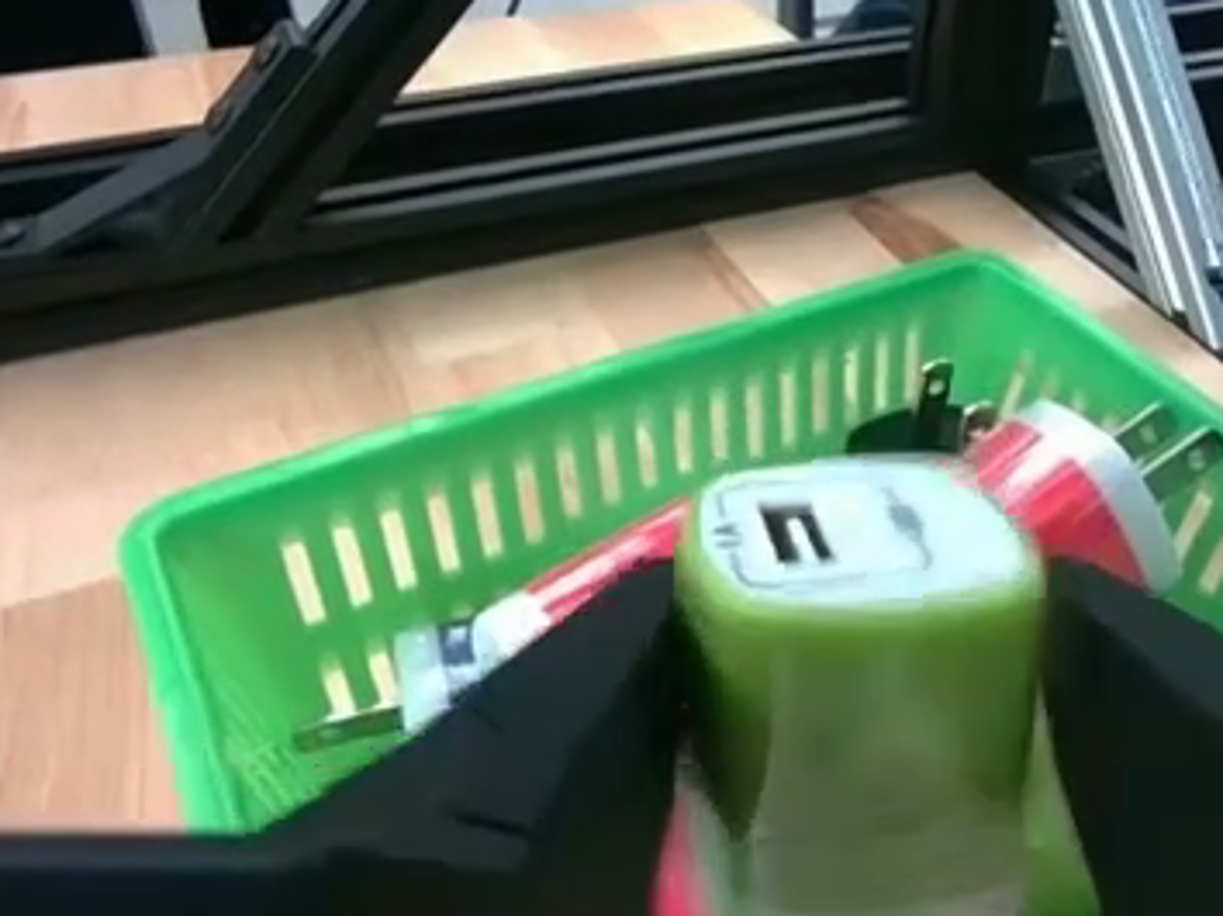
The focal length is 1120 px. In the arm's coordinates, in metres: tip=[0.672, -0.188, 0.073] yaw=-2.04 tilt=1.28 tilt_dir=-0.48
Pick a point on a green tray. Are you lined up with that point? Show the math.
Green tray: pixel (278, 547)
Spot straight below the gripper: (869, 596)
Offset right in the image ≈ -0.075 m
Offset up in the image ≈ 0.033 m
Image right, in the arm's axes = (cos(yaw), sin(yaw)) = (cos(-2.04), sin(-2.04)) = (-0.452, -0.892)
Image up, in the arm's axes = (-sin(yaw), cos(yaw)) = (0.892, -0.452)
Move = offset right × image right + offset up × image up = -0.075 × (-0.452, -0.892) + 0.033 × (0.892, -0.452) = (0.063, 0.052) m
New position = tip + move = (0.672, -0.188) + (0.063, 0.052) = (0.735, -0.136) m
Distance to move = √(0.063² + 0.052²) = 0.082 m
Lined up (within 0.02 m)? 0.082 ≥ 0.02, so no
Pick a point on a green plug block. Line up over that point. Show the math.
Green plug block: pixel (861, 637)
Spot straight below the gripper: (869, 596)
Offset right in the image ≈ -0.003 m
Offset up in the image ≈ -0.020 m
Image right, in the arm's axes = (cos(yaw), sin(yaw)) = (cos(-2.04), sin(-2.04)) = (-0.452, -0.892)
Image up, in the arm's axes = (-sin(yaw), cos(yaw)) = (0.892, -0.452)
Move = offset right × image right + offset up × image up = -0.003 × (-0.452, -0.892) + (-0.020) × (0.892, -0.452) = (-0.016, 0.012) m
New position = tip + move = (0.672, -0.188) + (-0.016, 0.012) = (0.656, -0.176) m
Distance to move = √((-0.016)² + 0.012²) = 0.02000 m
Already lined up (within 0.02 m)? 0.02000 ≥ 0.02, so no
